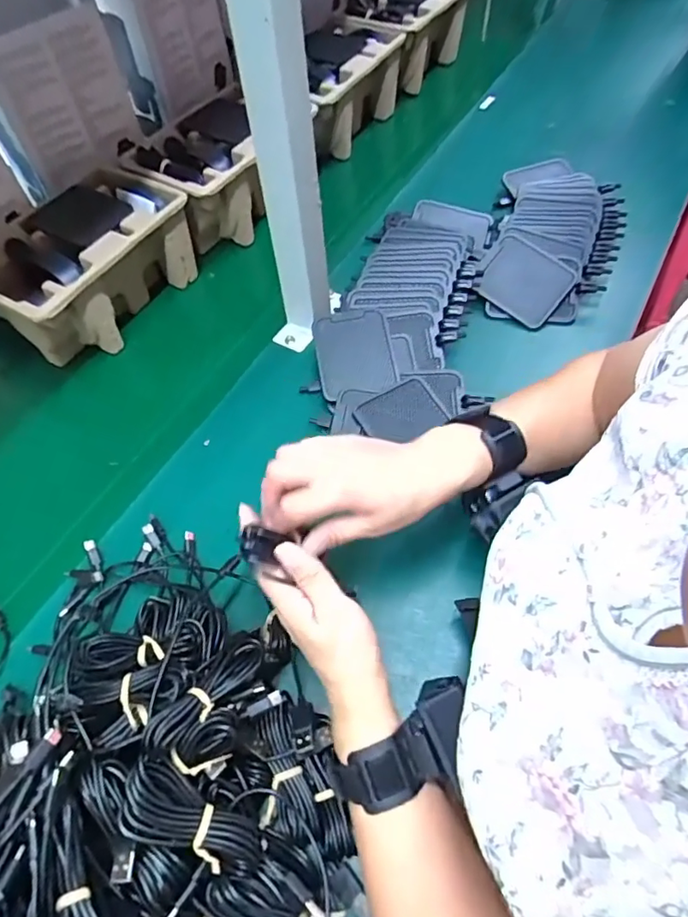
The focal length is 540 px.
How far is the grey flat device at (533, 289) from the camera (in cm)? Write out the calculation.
Edge pixels: (488, 262), (559, 305)
Actual size ≈ 9.3 cm
Size in pixels = sqrt((559 - 488)^2 + (305 - 262)^2) = 83 px
Distance from the camera = focal length * actual size / size in pixels = 540 * 9.3 / 83 = 60.5 cm
